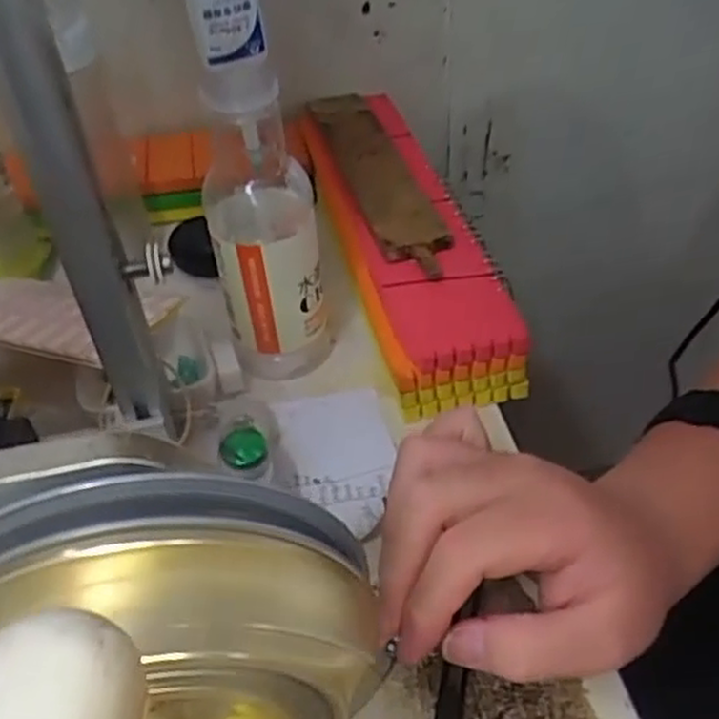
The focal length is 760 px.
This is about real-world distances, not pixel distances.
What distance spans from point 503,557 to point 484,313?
198 millimetres

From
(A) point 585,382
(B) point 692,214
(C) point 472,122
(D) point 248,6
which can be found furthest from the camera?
(A) point 585,382

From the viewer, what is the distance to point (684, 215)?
857 millimetres

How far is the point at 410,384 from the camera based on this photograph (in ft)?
1.46

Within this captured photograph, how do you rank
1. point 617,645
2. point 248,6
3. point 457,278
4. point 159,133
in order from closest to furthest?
1. point 617,645
2. point 248,6
3. point 457,278
4. point 159,133

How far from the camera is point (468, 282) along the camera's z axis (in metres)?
0.48

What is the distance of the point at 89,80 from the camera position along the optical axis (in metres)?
0.48

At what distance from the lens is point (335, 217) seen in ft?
1.75

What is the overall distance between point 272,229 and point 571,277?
530mm

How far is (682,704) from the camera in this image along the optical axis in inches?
15.67

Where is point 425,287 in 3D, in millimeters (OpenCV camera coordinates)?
(41, -45, 473)

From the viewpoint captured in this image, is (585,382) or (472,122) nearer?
(472,122)

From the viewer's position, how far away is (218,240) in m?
0.43

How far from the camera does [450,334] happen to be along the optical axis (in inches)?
17.34

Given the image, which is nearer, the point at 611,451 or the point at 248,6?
the point at 248,6

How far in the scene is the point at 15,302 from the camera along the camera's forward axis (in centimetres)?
49.3

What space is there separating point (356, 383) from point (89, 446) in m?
0.31

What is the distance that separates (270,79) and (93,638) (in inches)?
13.45

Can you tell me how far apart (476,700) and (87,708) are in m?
0.28

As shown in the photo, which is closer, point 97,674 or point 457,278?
point 97,674

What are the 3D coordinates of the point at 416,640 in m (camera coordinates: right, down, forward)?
(0.021, 0.105, 0.287)

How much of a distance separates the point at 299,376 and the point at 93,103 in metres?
0.22

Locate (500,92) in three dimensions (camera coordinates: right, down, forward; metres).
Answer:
(0.134, -0.254, 0.722)
